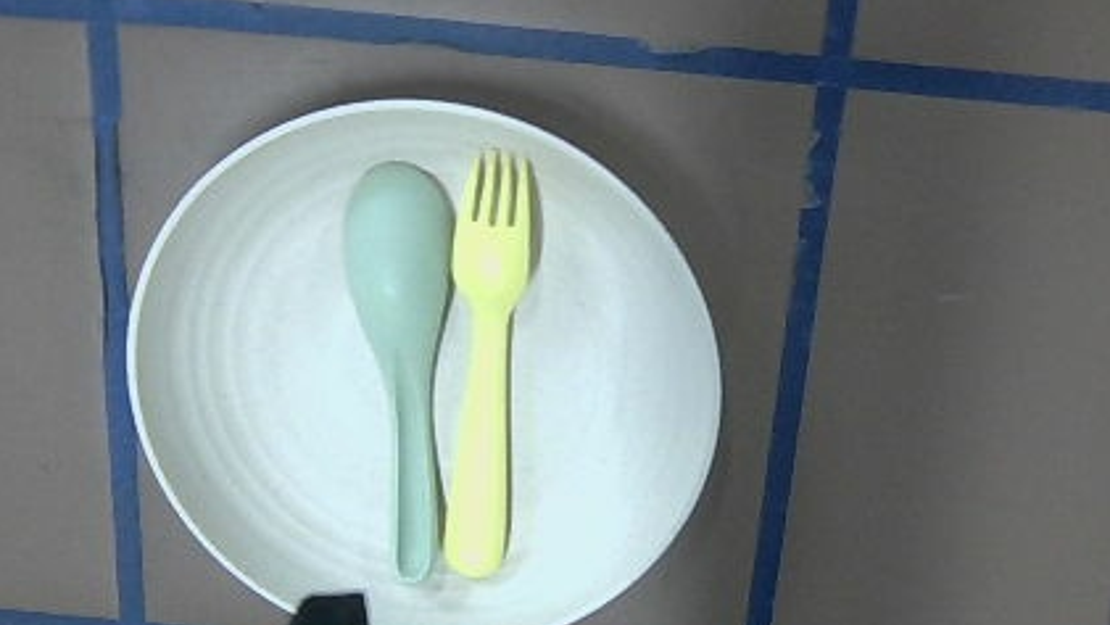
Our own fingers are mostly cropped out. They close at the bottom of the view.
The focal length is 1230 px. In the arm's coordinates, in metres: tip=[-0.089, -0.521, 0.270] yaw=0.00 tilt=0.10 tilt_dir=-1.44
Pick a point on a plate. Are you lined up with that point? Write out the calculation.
Plate: pixel (602, 407)
Where the gripper would land: (688, 194)
Gap right in the image ≈ -0.032 m
Gap up in the image ≈ -0.077 m
Image right, in the arm's axes = (cos(yaw), sin(yaw)) = (cos(0.00), sin(0.00)) = (1.000, 0.000)
Image up, in the arm's axes = (-sin(yaw), cos(yaw)) = (0.000, 1.000)
Move = gap right × image right + gap up × image up = -0.032 × (1.000, 0.000) + (-0.077) × (0.000, 1.000) = (-0.032, -0.077) m
Target = tip + move = (-0.089, -0.521) + (-0.032, -0.077) = (-0.121, -0.598) m
Distance to move = √((-0.032)² + (-0.077)²) = 0.083 m
Lined up (within 0.02 m)? 0.083 ≥ 0.02, so no
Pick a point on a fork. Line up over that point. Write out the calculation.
Fork: pixel (486, 367)
Where the gripper would land: (688, 194)
Gap right in the image ≈ -0.071 m
Gap up in the image ≈ -0.057 m
Image right, in the arm's axes = (cos(yaw), sin(yaw)) = (cos(0.00), sin(0.00)) = (1.000, 0.000)
Image up, in the arm's axes = (-sin(yaw), cos(yaw)) = (0.000, 1.000)
Move = gap right × image right + gap up × image up = -0.071 × (1.000, 0.000) + (-0.057) × (0.000, 1.000) = (-0.071, -0.057) m
Target = tip + move = (-0.089, -0.521) + (-0.071, -0.057) = (-0.160, -0.578) m
Distance to move = √((-0.071)² + (-0.057)²) = 0.091 m
Lined up already (within 0.02 m)? 0.091 ≥ 0.02, so no
